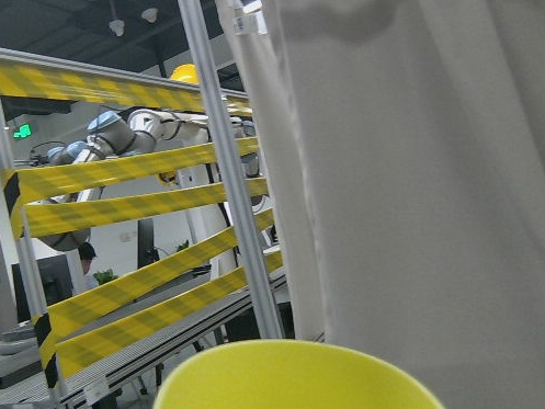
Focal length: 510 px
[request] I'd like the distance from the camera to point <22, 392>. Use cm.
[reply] 143.3 centimeters.
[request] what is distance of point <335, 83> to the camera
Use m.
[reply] 0.878 meters.
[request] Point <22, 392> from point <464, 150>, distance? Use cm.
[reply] 134.8 centimeters.
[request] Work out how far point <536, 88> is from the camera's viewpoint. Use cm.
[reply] 77.7 centimeters.
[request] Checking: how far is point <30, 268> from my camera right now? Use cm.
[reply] 127.3 centimeters.
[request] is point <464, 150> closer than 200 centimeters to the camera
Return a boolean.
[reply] True
